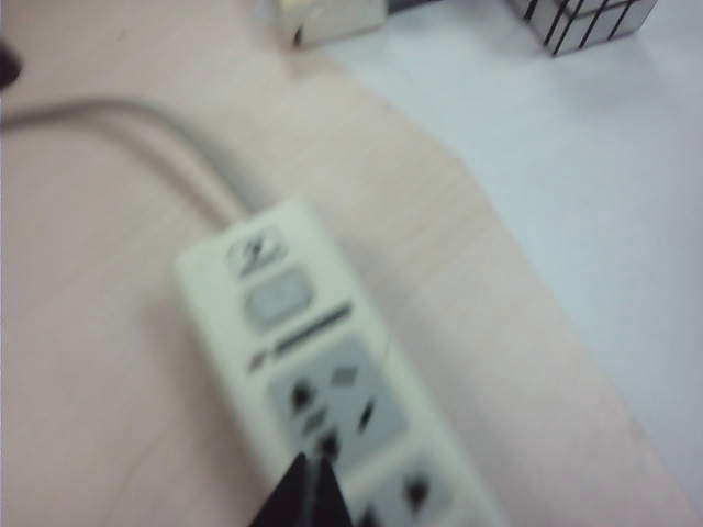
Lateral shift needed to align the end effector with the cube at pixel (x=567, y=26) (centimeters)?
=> My estimate is 11cm to the right.
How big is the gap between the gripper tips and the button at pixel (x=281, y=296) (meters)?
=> 0.08m.
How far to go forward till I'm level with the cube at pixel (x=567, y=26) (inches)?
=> 9in in the pointing direction.
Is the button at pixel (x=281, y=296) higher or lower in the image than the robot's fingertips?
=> In the image, the button at pixel (x=281, y=296) appears higher than the robot's fingertips.
